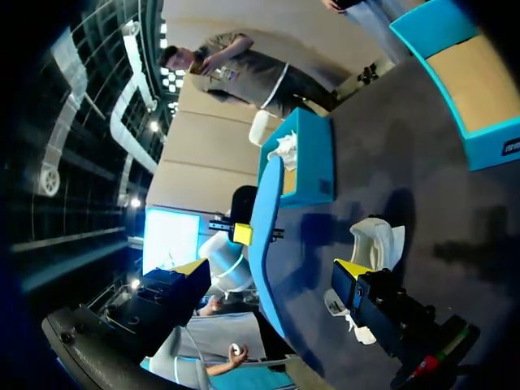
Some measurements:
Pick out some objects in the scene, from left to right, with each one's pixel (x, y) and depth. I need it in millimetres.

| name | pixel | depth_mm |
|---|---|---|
| bright display screen | [171, 238] | 1603 |
| white crumpled paper | [287, 148] | 632 |
| blue box | [314, 167] | 492 |

